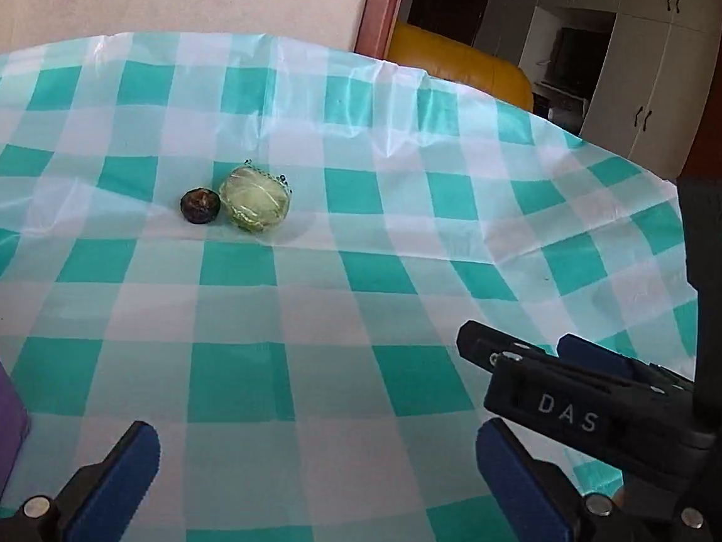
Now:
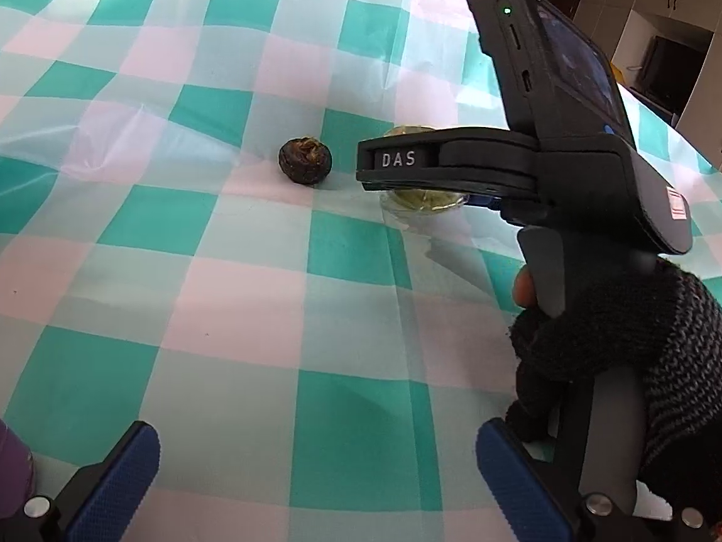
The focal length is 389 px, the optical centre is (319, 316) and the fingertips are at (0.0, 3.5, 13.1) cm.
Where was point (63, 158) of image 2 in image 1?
[23, 223]
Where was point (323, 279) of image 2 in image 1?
[211, 287]
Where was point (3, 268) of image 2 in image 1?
out of view
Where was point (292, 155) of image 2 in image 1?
[189, 203]
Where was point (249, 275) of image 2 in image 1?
[159, 290]
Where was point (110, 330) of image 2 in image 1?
[71, 334]
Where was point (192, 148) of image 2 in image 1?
[116, 206]
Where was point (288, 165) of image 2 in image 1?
[187, 211]
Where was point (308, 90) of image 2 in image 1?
[200, 148]
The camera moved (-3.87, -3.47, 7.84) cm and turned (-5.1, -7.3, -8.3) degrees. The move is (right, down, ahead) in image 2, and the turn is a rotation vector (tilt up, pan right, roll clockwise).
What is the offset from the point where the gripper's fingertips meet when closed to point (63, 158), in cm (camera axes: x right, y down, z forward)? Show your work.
Match in image 1: (23, 223)
Lens distortion: too large to triangulate
Depth by eye ≈ 19.6 cm
Right of the camera ≈ -16.5 cm
Down from the camera ≈ -10.2 cm
From the fingertips = (right, down, depth) - fingertips = (-16.5, -10.2, 19.6) - (0.0, 3.5, 13.1) = (-16.5, -13.7, 6.5) cm
If I closed now, would that point be between the fingertips? no
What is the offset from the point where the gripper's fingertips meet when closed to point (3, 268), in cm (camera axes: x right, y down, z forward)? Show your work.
Match in image 1: out of view, so can't triangulate
Depth by eye ≈ 15.4 cm
Right of the camera ≈ -16.7 cm
Down from the camera ≈ -2.5 cm
From the fingertips = (right, down, depth) - fingertips = (-16.7, -2.5, 15.4) - (0.0, 3.5, 13.1) = (-16.7, -6.0, 2.3) cm
If I closed now, would that point be between the fingertips? no
